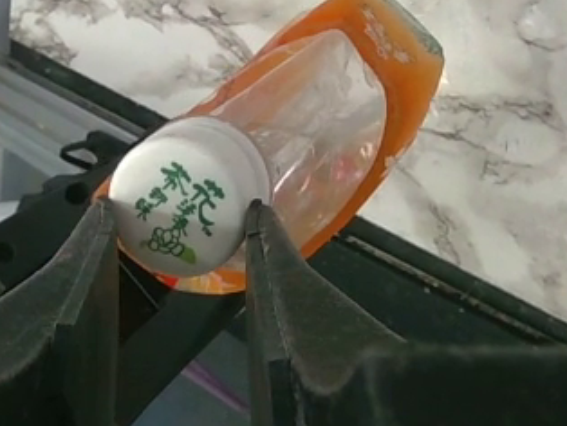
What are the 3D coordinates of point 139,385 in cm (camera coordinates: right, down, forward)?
(-4.8, 5.7, 24.2)

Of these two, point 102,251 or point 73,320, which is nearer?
point 73,320

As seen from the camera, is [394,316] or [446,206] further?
[394,316]

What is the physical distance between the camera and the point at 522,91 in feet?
1.345

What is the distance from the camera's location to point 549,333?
44.3 cm

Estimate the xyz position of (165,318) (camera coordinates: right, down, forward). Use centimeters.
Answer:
(-4.1, 3.6, 24.9)

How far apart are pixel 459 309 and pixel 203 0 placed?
292 millimetres

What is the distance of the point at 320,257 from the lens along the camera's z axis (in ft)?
1.743

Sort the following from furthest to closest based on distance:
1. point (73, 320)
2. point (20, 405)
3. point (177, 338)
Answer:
1. point (177, 338)
2. point (73, 320)
3. point (20, 405)

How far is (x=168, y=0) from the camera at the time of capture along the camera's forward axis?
1.831 ft

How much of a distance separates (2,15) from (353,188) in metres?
0.653

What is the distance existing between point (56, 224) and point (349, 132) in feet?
0.369

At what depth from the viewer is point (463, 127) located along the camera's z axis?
43.7 centimetres

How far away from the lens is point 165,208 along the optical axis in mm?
142

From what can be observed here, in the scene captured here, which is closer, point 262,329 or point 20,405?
point 20,405

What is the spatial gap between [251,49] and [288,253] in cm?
42.7

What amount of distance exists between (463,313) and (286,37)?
324mm

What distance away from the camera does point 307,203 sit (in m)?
0.195

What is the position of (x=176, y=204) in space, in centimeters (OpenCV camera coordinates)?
(-2.2, -0.2, 14.2)

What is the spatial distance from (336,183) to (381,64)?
3.4 cm

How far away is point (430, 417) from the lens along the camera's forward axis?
3.4 centimetres

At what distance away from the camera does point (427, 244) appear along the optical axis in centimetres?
47.6

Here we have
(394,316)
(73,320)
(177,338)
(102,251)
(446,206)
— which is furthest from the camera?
(394,316)
